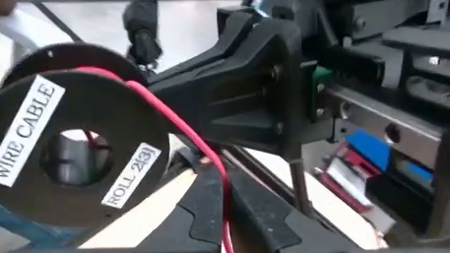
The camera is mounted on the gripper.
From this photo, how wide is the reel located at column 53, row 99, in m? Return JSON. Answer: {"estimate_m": 0.064}
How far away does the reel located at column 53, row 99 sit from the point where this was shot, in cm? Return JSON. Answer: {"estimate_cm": 10.1}
